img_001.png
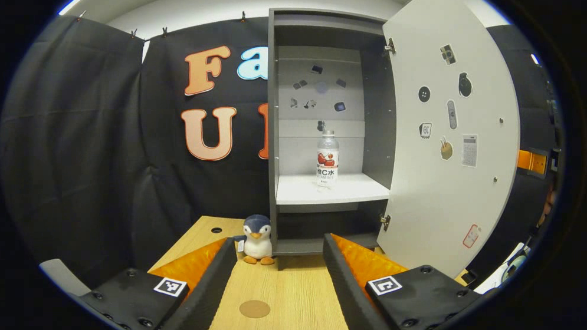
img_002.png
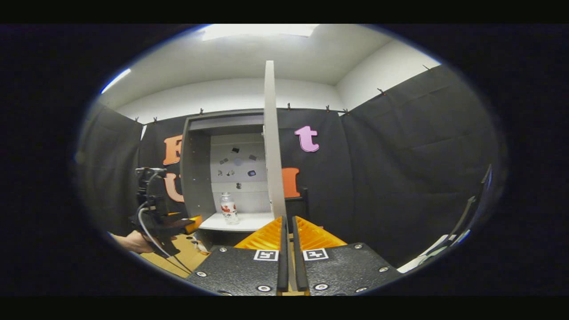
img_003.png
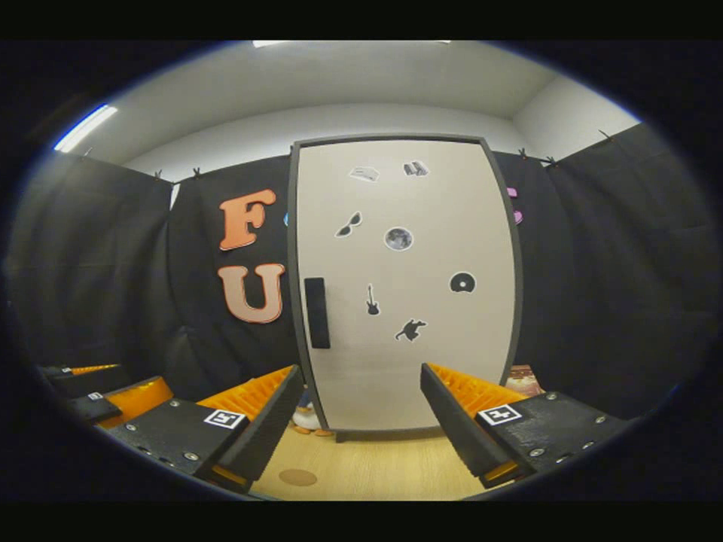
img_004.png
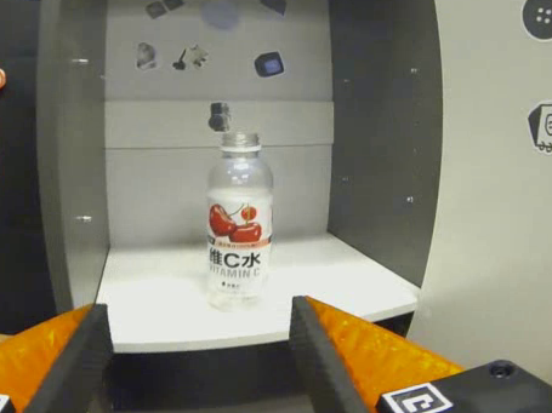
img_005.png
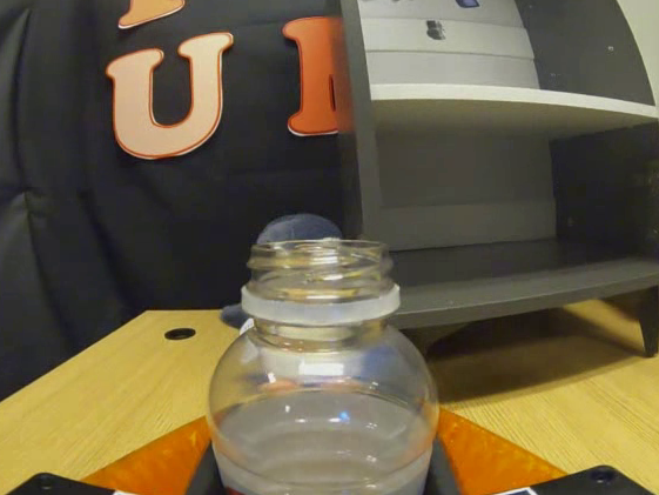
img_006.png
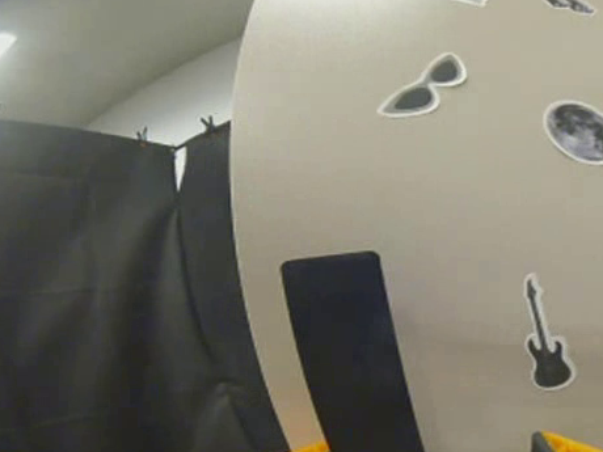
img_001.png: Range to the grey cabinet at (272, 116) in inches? 17.9 inches
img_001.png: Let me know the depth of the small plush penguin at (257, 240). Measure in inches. 25.4 inches
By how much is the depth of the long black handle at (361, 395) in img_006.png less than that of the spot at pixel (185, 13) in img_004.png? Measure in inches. 16.1 inches
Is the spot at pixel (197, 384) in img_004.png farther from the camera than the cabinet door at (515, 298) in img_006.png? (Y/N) Y
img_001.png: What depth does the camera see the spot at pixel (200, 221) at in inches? 38.8 inches
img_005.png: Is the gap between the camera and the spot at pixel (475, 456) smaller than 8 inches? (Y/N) Y
